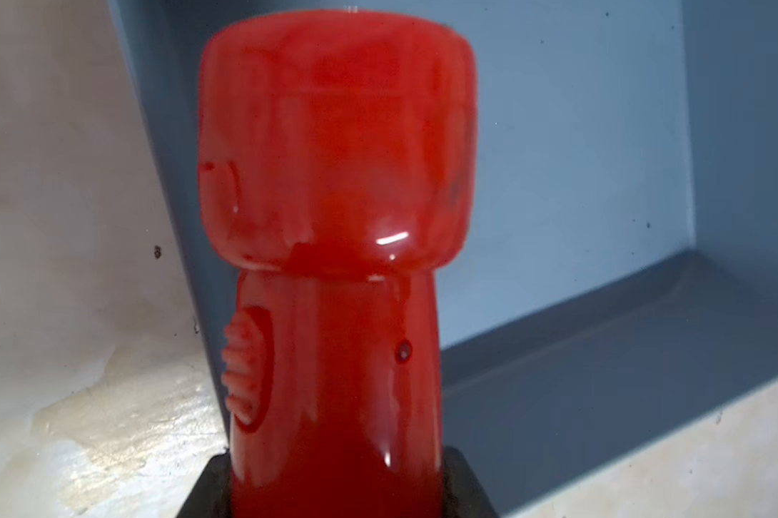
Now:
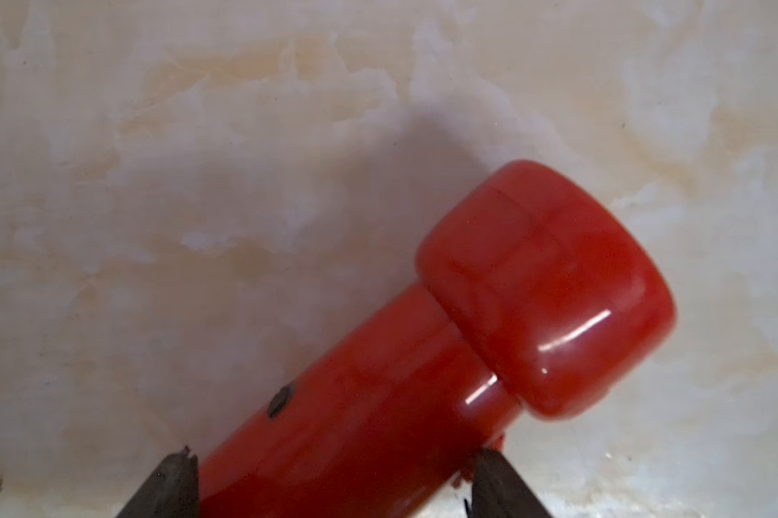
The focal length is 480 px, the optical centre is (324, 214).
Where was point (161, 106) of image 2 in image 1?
out of view
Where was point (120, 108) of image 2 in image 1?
out of view
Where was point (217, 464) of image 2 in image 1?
moved
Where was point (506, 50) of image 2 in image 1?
out of view
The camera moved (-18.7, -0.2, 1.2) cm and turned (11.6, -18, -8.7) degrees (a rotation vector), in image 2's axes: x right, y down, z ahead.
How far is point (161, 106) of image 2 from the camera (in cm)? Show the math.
In image 1: out of view, so can't triangulate
Depth by eye ≈ 13.0 cm
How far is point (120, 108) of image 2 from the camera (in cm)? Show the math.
In image 1: out of view, so can't triangulate
Depth by eye ≈ 13.1 cm
